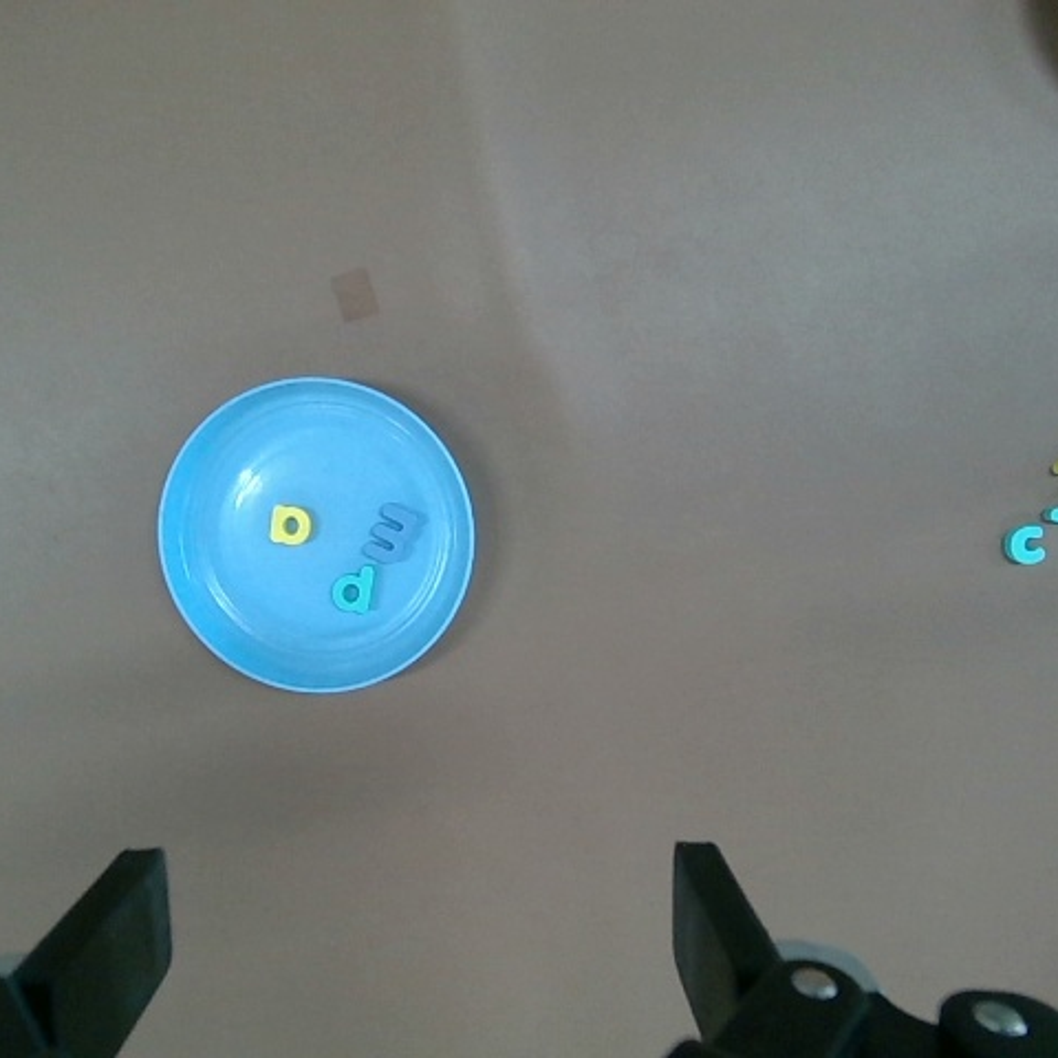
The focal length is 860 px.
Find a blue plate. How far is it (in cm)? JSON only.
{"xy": [318, 534], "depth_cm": 55.2}
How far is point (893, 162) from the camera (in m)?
0.53
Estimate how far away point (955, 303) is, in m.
0.53
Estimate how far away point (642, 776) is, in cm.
57.2
